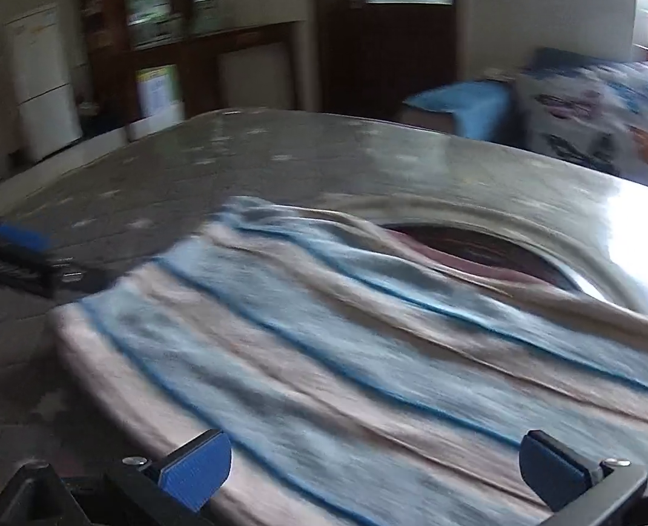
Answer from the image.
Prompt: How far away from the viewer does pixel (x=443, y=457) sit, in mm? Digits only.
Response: 172

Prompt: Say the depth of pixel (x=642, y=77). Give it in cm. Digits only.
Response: 114.8

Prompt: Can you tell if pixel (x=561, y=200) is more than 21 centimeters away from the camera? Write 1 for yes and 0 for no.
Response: 1

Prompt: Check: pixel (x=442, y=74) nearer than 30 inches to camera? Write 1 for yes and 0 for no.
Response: 0

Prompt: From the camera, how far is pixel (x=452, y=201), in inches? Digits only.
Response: 15.0

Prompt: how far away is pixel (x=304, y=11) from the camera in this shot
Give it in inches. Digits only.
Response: 88.0

